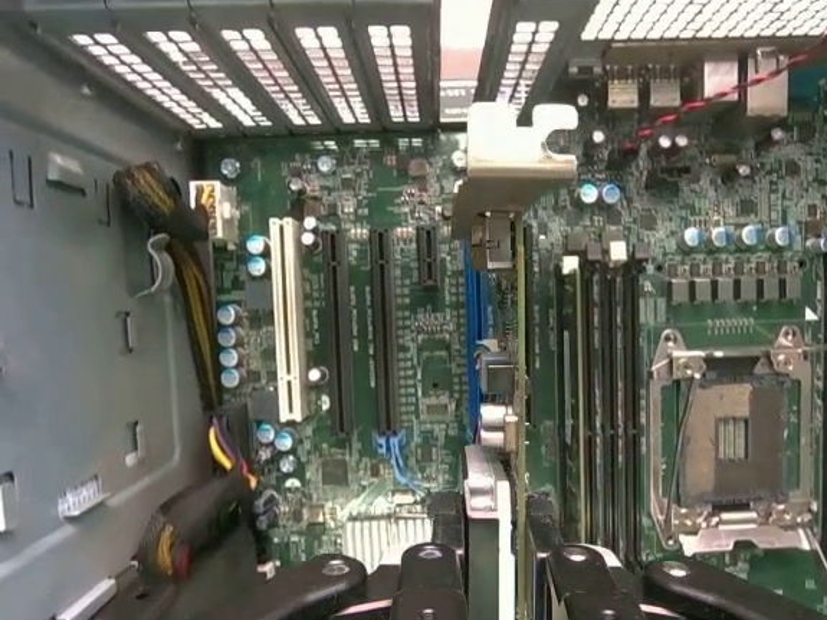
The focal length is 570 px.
farthest of the CPU socket near (735, 439) and the gpu near (491, 520)	The CPU socket.
the CPU socket near (735, 439) grasp width	3 inches.
measured distance the CPU socket near (735, 439) to the gpu near (491, 520)	7 inches.
